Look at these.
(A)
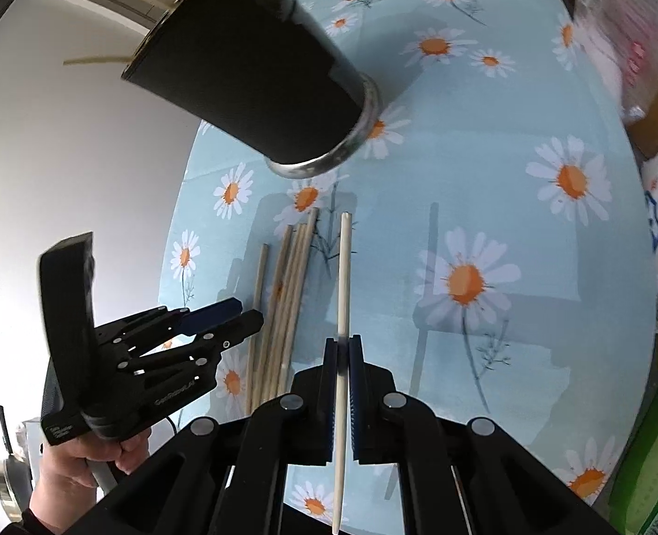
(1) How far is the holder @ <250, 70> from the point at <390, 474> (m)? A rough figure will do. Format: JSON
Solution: {"value_m": 0.26}
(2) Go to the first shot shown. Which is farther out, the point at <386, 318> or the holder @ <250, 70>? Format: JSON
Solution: {"value": "point at <386, 318>"}
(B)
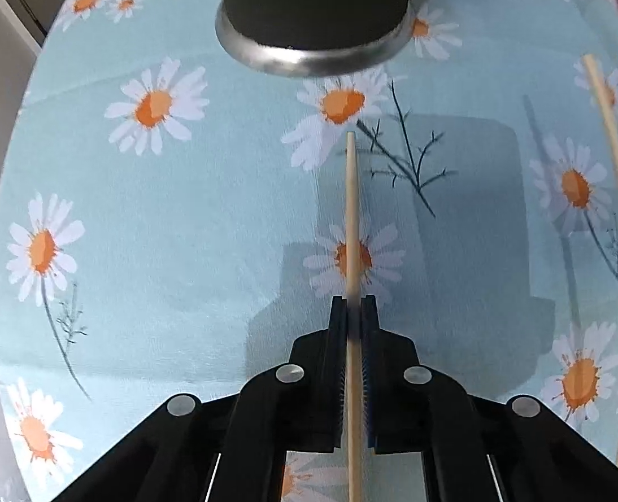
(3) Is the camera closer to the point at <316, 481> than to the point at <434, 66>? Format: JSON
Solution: {"value": true}
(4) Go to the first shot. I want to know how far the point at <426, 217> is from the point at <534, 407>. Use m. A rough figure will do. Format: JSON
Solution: {"value_m": 0.13}
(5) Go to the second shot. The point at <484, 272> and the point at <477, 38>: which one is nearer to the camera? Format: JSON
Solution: {"value": "point at <484, 272>"}
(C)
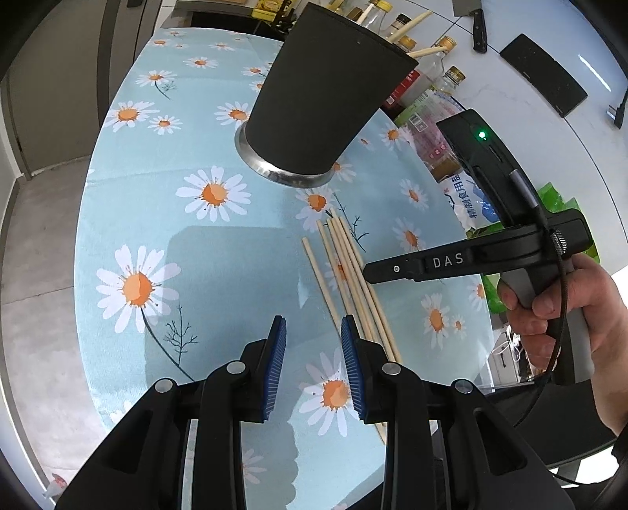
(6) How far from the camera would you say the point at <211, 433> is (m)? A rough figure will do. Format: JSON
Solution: {"value_m": 0.05}
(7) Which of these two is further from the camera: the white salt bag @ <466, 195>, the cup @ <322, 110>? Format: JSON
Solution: {"value": "white salt bag"}
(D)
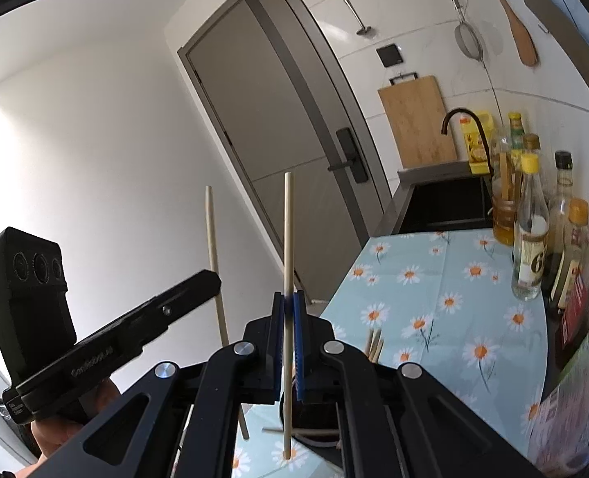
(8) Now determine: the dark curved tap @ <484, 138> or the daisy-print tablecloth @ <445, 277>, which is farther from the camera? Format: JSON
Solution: {"value": "dark curved tap"}
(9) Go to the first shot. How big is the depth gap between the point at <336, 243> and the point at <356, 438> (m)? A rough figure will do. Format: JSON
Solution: {"value_m": 0.13}
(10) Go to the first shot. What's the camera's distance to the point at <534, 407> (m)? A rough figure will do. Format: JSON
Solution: {"value_m": 0.12}
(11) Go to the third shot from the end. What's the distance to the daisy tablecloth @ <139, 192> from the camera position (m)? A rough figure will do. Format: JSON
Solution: {"value_m": 0.15}
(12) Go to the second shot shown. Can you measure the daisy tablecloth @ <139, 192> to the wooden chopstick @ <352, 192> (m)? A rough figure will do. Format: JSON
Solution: {"value_m": 0.10}
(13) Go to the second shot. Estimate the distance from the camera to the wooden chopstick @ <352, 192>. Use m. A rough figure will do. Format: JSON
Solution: {"value_m": 0.15}
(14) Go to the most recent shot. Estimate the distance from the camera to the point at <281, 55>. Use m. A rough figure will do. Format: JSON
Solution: {"value_m": 1.00}
